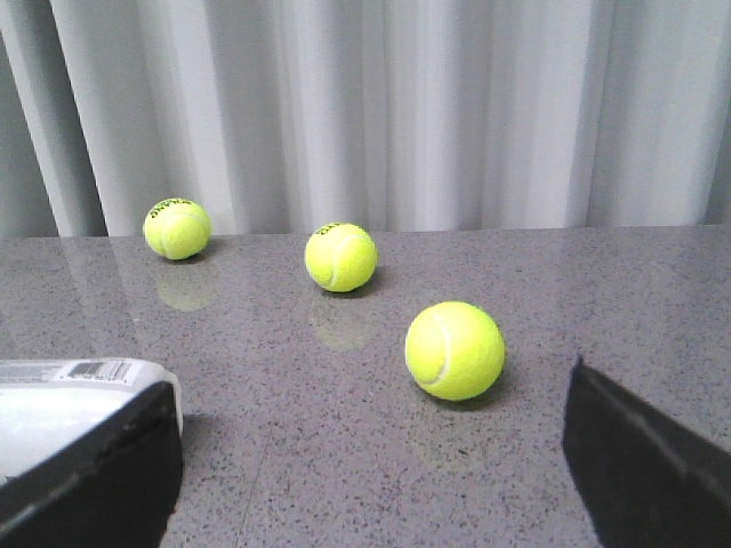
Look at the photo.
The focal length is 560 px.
**Question:** To stop the tennis ball at [340, 254] from being pushed sideways into the yellow ball at [455, 345], which side of the tennis ball at [340, 254] should a stopper go on, left or right, as the camera sees it?
**Answer:** Right.

**Question:** Suppose a robot labels objects in order along a horizontal pass, and the tennis ball at [340, 254] gets a later label than the yellow ball at [455, 345]. Did it start at the right or left?
**Answer:** Right.

